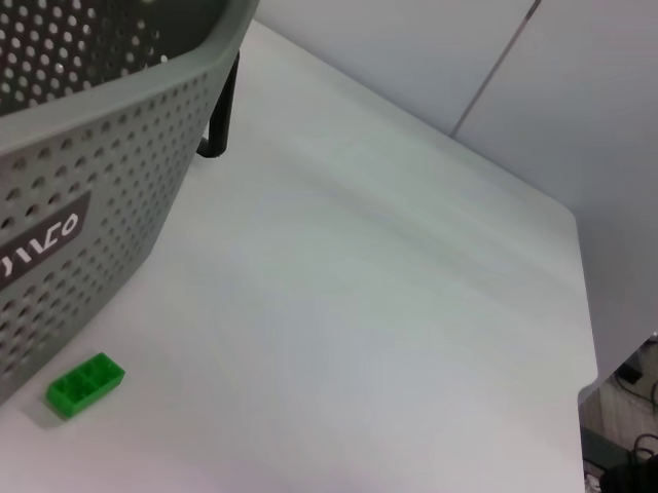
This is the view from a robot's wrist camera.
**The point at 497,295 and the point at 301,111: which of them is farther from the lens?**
point at 301,111

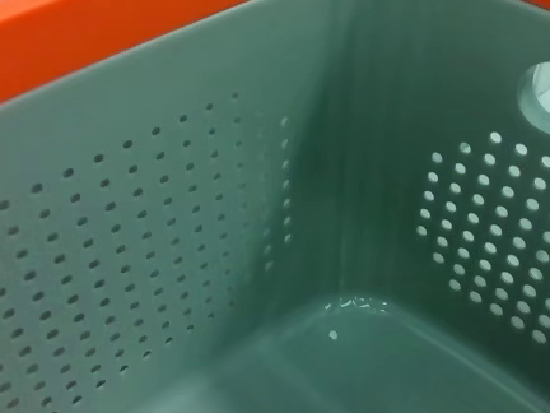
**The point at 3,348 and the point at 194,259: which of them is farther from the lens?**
point at 194,259

